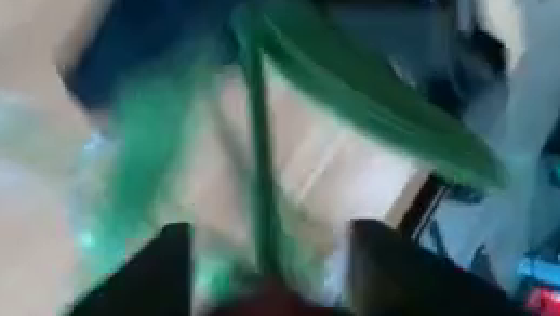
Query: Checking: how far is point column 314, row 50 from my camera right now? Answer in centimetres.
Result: 14.7 centimetres
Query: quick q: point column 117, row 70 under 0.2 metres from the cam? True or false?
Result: true
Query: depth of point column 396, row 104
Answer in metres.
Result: 0.161 metres
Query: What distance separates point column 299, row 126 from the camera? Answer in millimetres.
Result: 590 millimetres
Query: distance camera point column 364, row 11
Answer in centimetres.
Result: 14.4 centimetres
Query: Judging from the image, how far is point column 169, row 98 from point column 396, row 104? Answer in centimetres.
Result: 5.1 centimetres
